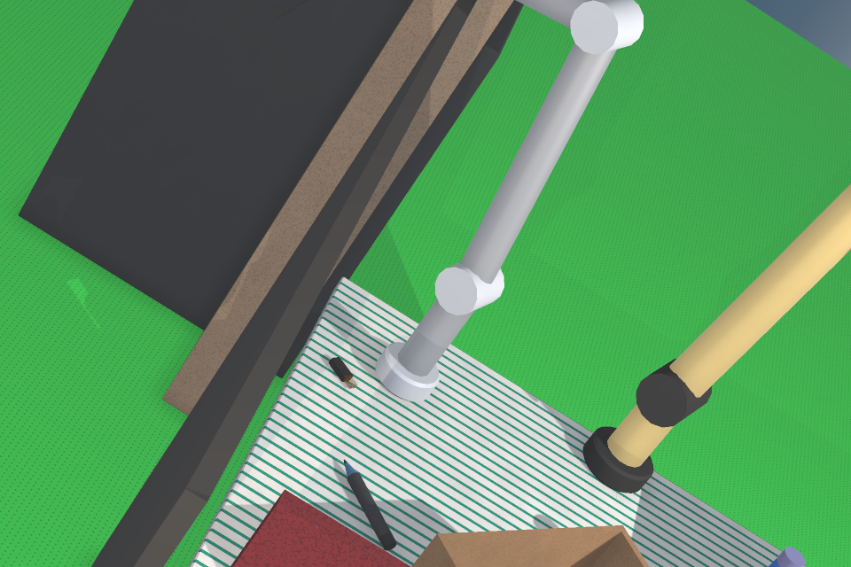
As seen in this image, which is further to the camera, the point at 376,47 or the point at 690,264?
the point at 690,264

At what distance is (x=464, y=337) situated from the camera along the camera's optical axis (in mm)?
4162

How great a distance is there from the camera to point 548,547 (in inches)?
90.81

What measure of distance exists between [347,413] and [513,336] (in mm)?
1744

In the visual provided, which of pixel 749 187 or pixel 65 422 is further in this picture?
pixel 749 187

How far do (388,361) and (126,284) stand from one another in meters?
1.188

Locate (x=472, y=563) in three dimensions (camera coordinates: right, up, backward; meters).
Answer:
(0.053, -0.319, -2.246)

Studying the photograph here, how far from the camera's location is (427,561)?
218.7 cm

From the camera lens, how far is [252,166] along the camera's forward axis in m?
3.515

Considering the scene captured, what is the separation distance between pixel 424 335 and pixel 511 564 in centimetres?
41.3

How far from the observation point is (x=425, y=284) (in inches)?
166.72

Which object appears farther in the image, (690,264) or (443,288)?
(690,264)

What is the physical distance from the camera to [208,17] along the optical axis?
3.393 m

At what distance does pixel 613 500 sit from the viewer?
271.7 cm

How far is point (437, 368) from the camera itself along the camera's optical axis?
2667mm

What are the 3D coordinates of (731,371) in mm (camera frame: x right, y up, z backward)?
(724, -209, -4654)

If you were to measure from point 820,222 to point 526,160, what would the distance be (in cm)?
38.7
